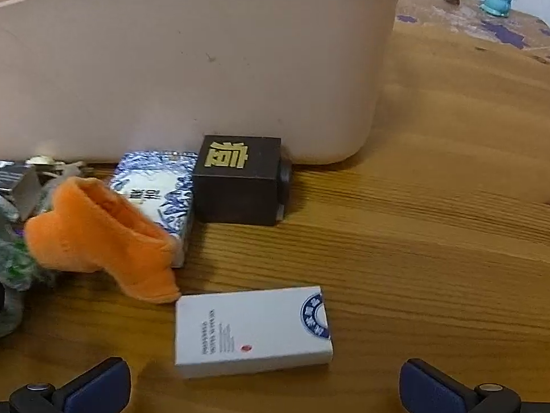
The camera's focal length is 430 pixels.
1. With the camera turning leftward, would whatever is at the centre of the current view leave the shot later or earlier than the beige plastic bin at (x=161, y=37)?
earlier
2. Suppose the image is cut in two down the middle and only the right piece is saved. Is the part of the beige plastic bin at (x=161, y=37) in the saved piece?
no
